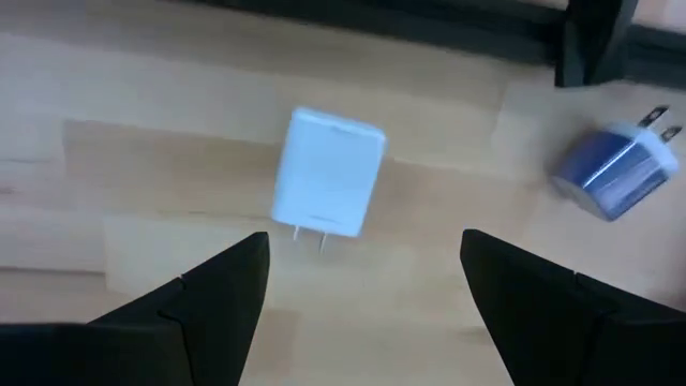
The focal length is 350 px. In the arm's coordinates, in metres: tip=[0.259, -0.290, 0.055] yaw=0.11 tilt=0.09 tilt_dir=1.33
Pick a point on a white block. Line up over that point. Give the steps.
White block: at (326, 188)
Going straight down, the gripper lands at: (365, 213)
Offset right in the image ≈ -0.016 m
Offset up in the image ≈ 0.011 m
Image right, in the arm's axes = (cos(yaw), sin(yaw)) = (cos(0.11), sin(0.11)) = (0.994, 0.110)
Image up, in the arm's axes = (-sin(yaw), cos(yaw)) = (-0.110, 0.994)
Move = offset right × image right + offset up × image up = -0.016 × (0.994, 0.110) + 0.011 × (-0.110, 0.994) = (-0.017, 0.009) m
New position = tip + move = (0.259, -0.290) + (-0.017, 0.009) = (0.242, -0.281) m
Length of the move = √((-0.017)² + 0.009²) = 0.019 m
Already lined up (within 0.02 m)? 0.019 < 0.02, so yes
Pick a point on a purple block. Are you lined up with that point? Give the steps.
Purple block: at (620, 171)
Going straight down, the gripper lands at: (365, 213)
Offset right in the image ≈ 0.107 m
Offset up in the image ≈ 0.016 m
Image right, in the arm's axes = (cos(yaw), sin(yaw)) = (cos(0.11), sin(0.11)) = (0.994, 0.110)
Image up, in the arm's axes = (-sin(yaw), cos(yaw)) = (-0.110, 0.994)
Move = offset right × image right + offset up × image up = 0.107 × (0.994, 0.110) + 0.016 × (-0.110, 0.994) = (0.105, 0.028) m
New position = tip + move = (0.259, -0.290) + (0.105, 0.028) = (0.364, -0.262) m
Length of the move = √(0.105² + 0.028²) = 0.109 m
Lined up (within 0.02 m)? 0.109 ≥ 0.02, so no
